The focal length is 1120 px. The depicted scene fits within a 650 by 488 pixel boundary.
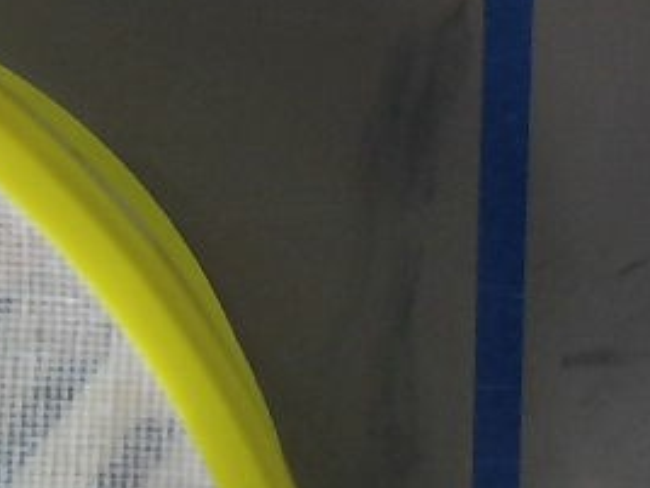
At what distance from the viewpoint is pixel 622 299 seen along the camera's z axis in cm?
23.9

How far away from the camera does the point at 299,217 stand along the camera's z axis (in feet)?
0.758

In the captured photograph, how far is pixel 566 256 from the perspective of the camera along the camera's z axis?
0.238m

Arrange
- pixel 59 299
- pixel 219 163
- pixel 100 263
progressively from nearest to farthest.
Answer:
1. pixel 100 263
2. pixel 59 299
3. pixel 219 163

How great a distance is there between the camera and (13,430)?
0.139 meters

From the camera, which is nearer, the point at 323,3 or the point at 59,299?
the point at 59,299

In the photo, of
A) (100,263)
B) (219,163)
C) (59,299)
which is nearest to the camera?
(100,263)

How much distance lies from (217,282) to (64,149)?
11.7cm

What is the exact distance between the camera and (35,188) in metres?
0.111

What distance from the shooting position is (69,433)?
0.138 metres

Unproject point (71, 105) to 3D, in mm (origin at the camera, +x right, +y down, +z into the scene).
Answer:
(-51, -28, 225)

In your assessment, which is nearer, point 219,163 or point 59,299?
point 59,299

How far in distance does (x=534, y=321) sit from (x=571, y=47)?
56 millimetres

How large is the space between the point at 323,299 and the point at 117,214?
0.397ft

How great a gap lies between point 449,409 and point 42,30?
11.4cm

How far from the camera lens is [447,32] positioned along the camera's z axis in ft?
0.763

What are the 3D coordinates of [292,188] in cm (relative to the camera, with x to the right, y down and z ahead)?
(-0.7, -1.1, 23.0)

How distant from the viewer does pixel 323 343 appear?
233 mm

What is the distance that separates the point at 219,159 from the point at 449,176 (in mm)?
47

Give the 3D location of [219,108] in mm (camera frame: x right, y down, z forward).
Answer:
(-21, -28, 228)

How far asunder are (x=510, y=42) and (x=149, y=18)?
0.241ft

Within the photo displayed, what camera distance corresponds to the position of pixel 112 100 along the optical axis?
0.740 feet
